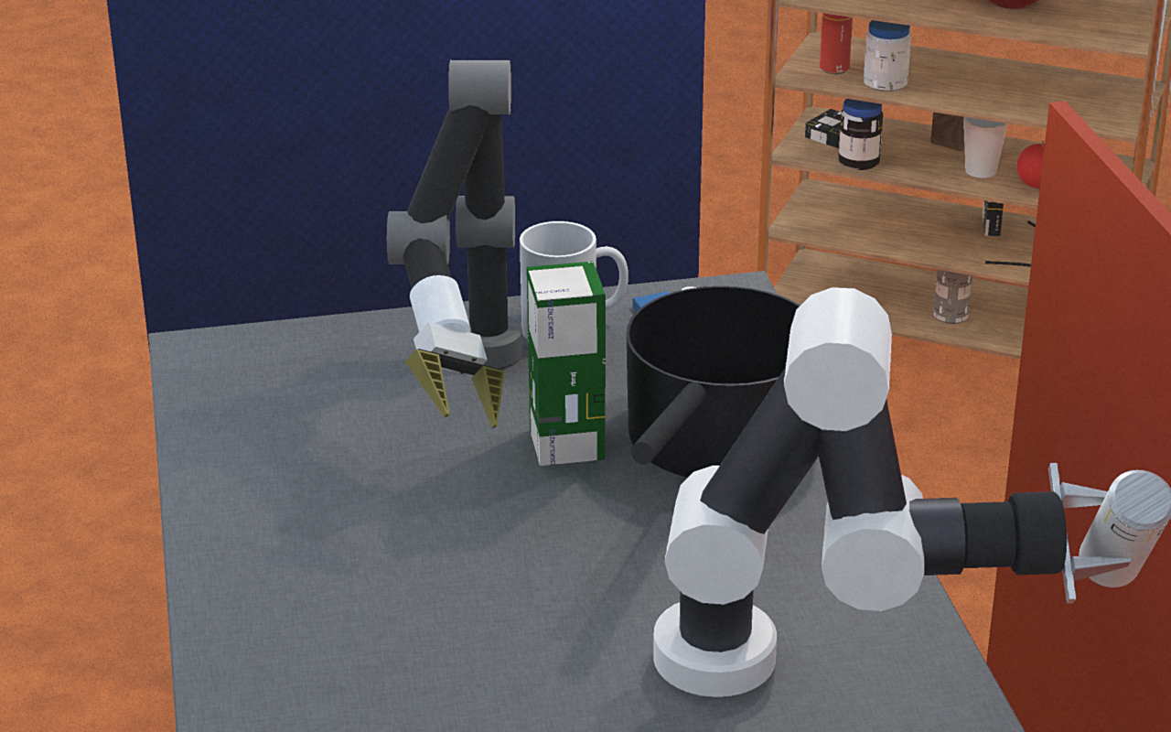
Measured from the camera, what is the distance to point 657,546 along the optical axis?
2.14 m

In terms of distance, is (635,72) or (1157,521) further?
(635,72)

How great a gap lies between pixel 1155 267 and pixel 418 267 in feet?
2.54

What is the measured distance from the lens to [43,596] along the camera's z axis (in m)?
3.41

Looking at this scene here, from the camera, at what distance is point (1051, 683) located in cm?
278.1

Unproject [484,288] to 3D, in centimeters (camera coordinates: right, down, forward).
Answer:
(-10.8, -8.2, 238.6)

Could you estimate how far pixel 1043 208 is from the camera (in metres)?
2.64

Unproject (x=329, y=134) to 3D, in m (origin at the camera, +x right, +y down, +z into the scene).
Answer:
(-0.319, -0.290, 2.795)

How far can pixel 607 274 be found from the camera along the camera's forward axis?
2.98 meters

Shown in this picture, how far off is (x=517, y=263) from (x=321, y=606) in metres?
0.96

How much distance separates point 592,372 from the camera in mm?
2217

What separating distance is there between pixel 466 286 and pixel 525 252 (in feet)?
1.74

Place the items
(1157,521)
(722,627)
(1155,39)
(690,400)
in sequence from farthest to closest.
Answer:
(1155,39) > (690,400) > (722,627) > (1157,521)

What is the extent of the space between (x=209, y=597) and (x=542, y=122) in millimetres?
975

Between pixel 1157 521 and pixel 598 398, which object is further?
pixel 598 398

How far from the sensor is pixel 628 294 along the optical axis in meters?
2.57

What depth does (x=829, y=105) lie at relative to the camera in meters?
4.93
